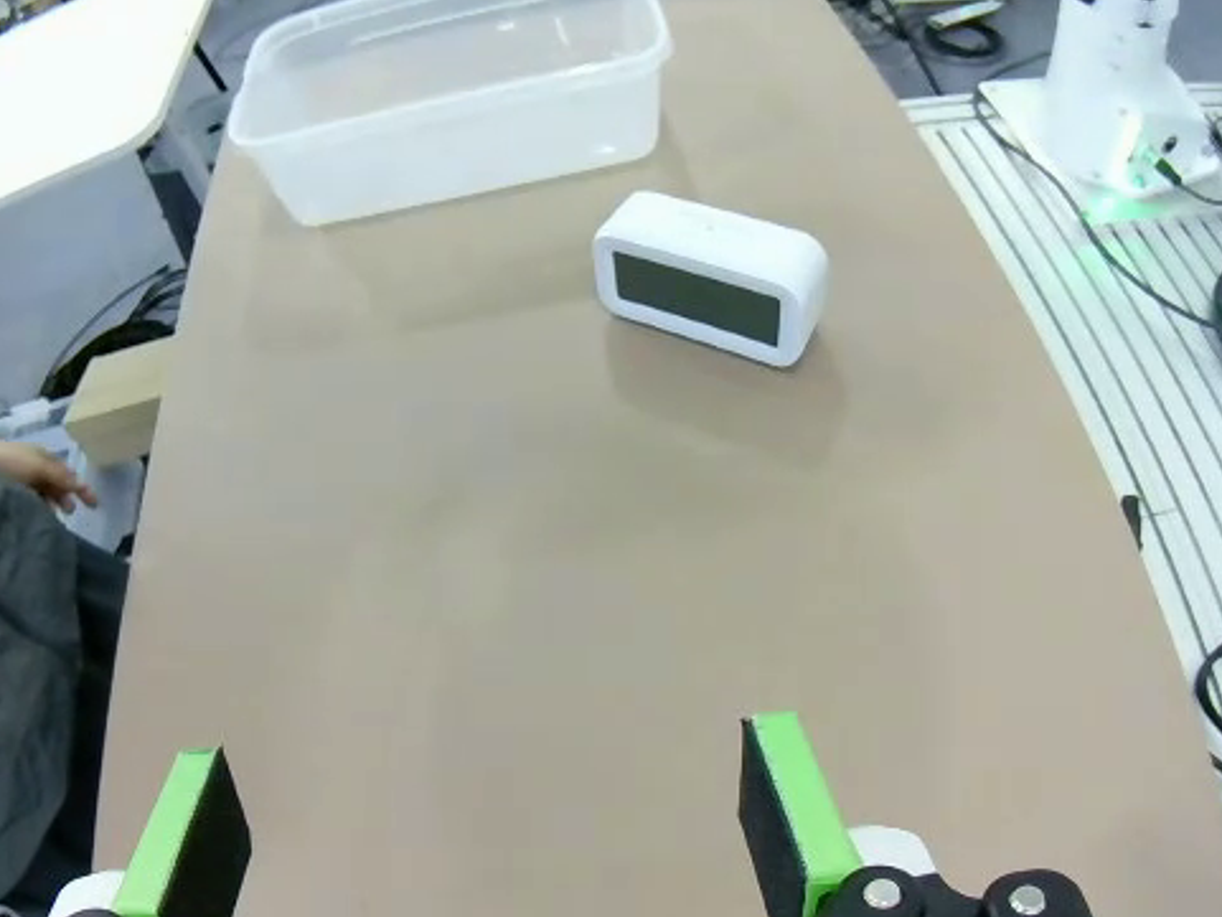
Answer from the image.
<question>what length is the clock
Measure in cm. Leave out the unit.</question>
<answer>14.2</answer>
